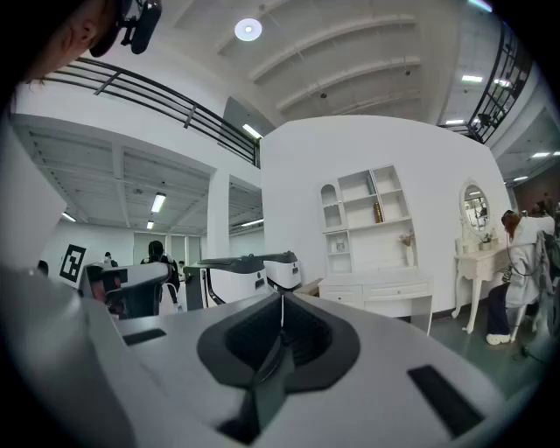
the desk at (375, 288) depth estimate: 872 millimeters
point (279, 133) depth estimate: 2429 millimeters
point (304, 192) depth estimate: 1978 millimeters
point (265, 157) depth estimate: 2568 millimeters
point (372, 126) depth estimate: 1431 millimeters
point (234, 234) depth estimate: 5734 millimeters
